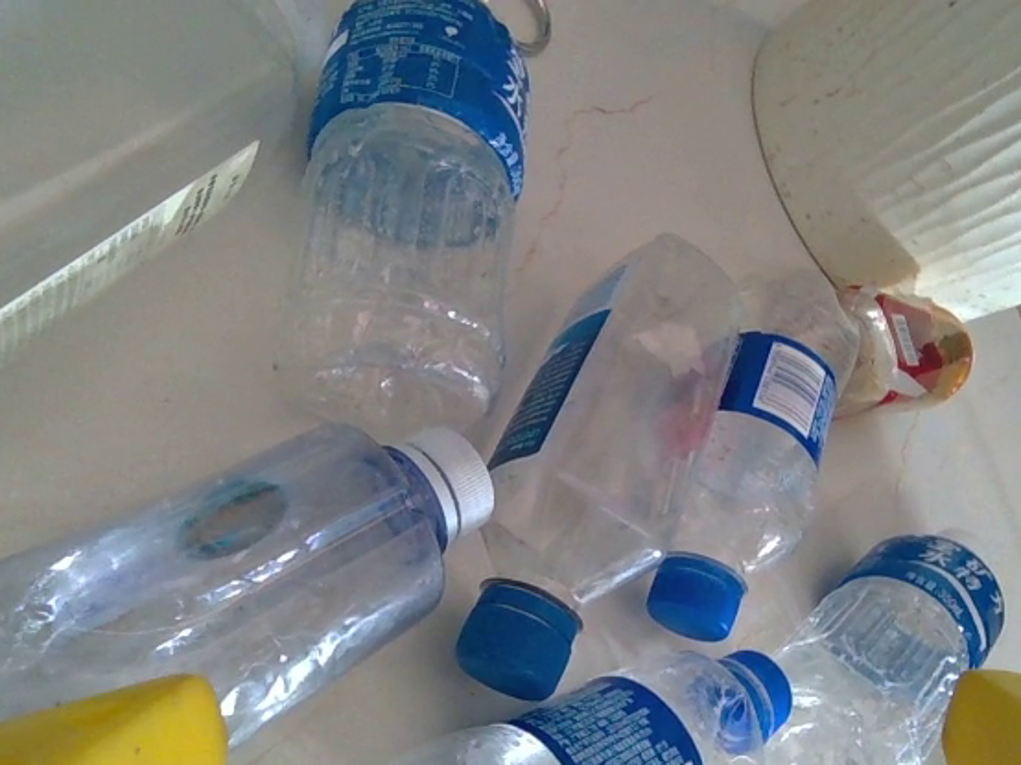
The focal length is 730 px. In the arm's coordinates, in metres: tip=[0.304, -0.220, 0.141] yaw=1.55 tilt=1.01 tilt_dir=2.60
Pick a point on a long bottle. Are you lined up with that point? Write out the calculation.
Long bottle: pixel (268, 576)
Where the gripper would land if lowered straight down: (282, 720)
Error right in the image ≈ -0.022 m
Error up in the image ≈ 0.028 m
Image right, in the arm's axes = (cos(yaw), sin(yaw)) = (cos(1.55), sin(1.55)) = (0.021, 1.000)
Image up, in the arm's axes = (-sin(yaw), cos(yaw)) = (-1.000, 0.021)
Move = error right * image right + error up * image up = -0.022 * (0.021, 1.000) + 0.028 * (-1.000, 0.021) = (-0.028, -0.021) m
Goal = tip + move = (0.304, -0.220) + (-0.028, -0.021) = (0.276, -0.241) m
Length of the move = sqrt((-0.028)^2 + (-0.021)^2) = 0.035 m
Lined up (within 0.02 m)? 0.035 >= 0.02, so no
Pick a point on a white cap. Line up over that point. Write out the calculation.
White cap: pixel (441, 452)
Where the gripper would land if lowered straight down: (282, 720)
Error right in the image ≈ 0.020 m
Error up in the image ≈ 0.065 m
Image right, in the arm's axes = (cos(yaw), sin(yaw)) = (cos(1.55), sin(1.55)) = (0.021, 1.000)
Image up, in the arm's axes = (-sin(yaw), cos(yaw)) = (-1.000, 0.021)
Move = error right * image right + error up * image up = 0.020 * (0.021, 1.000) + 0.065 * (-1.000, 0.021) = (-0.065, 0.021) m
Goal = tip + move = (0.304, -0.220) + (-0.065, 0.021) = (0.239, -0.199) m
Length of the move = sqrt((-0.065)^2 + 0.021^2) = 0.068 m
Lined up before the move (within 0.02 m)? 0.068 >= 0.02, so no
